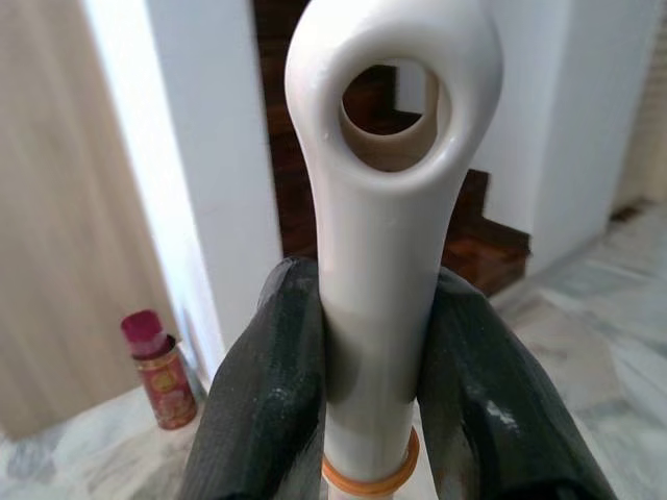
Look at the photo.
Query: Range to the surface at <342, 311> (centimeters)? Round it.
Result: 7 cm
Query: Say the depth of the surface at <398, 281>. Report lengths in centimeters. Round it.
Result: 7 cm
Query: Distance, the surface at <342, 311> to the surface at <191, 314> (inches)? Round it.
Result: 37 in
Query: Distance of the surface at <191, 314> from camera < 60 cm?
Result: no
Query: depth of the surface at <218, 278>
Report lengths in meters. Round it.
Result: 0.78 m
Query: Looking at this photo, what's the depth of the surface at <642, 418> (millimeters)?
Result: 1001 mm
